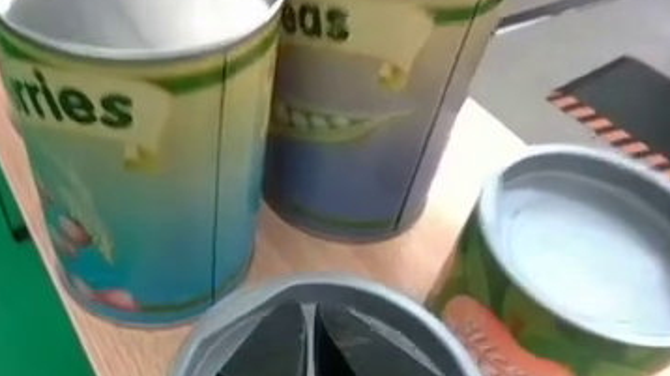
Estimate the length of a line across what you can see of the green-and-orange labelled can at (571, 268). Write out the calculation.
Actual span ≈ 6.0 cm
Endpoints: (496, 174), (655, 373)
Apparent span = √((655 - 496)² + (373 - 174)²) = 255 px
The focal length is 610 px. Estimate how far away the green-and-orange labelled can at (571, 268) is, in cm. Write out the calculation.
Depth = focal length × actual span / apparent span = 610 × 6.0 / 255 = 14.4 cm
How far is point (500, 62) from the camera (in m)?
2.10
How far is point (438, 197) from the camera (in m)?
0.24
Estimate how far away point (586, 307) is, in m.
0.14
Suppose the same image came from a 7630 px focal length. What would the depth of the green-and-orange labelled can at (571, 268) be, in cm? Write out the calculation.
Depth = focal length × actual span / apparent span = 7630 × 6.0 / 255 = 179.5 cm
